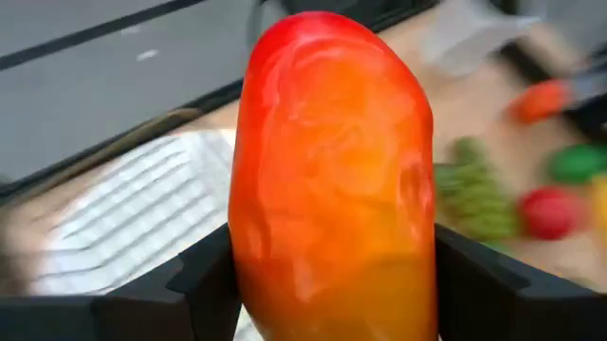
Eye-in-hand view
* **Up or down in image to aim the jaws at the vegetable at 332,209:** up
